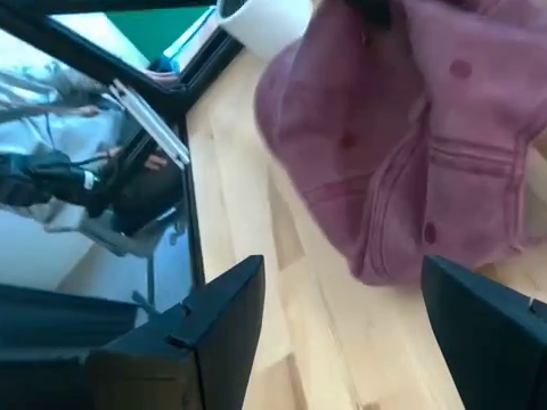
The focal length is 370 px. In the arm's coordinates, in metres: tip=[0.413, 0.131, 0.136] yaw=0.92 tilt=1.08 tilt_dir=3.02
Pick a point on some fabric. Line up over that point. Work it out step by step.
Fabric: pixel (361, 121)
Spot straight below the gripper: (514, 332)
Error right in the picture ~ -0.043 m
Error up in the picture ~ 0.134 m
Picture right, in the arm's axes = (cos(yaw), sin(yaw)) = (cos(0.92), sin(0.92)) = (0.606, 0.796)
Picture up, in the arm's axes = (-sin(yaw), cos(yaw)) = (-0.796, 0.606)
Move = error right * picture right + error up * picture up = -0.043 * (0.606, 0.796) + 0.134 * (-0.796, 0.606) = (-0.133, 0.047) m
Goal = tip + move = (0.413, 0.131) + (-0.133, 0.047) = (0.280, 0.178) m
Distance to move = sqrt((-0.133)**2 + 0.047**2) = 0.141 m
Already lined up (within 0.02 m)? 0.141 >= 0.02, so no
